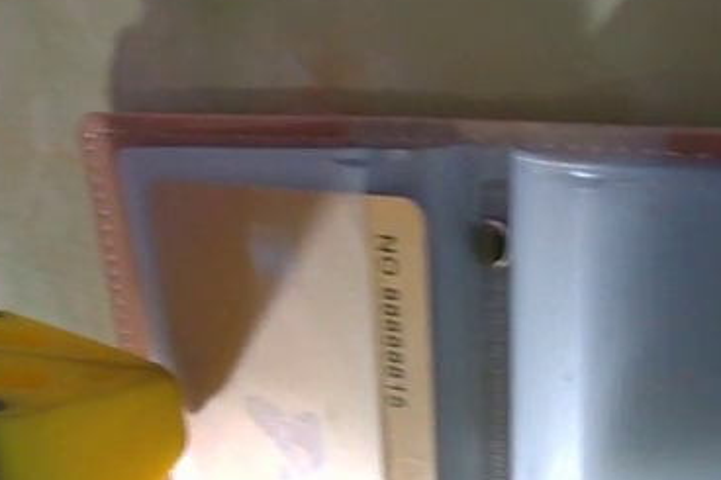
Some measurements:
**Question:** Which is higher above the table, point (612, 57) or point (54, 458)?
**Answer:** Point (54, 458)

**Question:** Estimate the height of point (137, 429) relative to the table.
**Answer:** 2.2 cm

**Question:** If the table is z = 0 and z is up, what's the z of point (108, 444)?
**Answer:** 2.8 cm

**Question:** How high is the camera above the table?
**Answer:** 8.9 cm

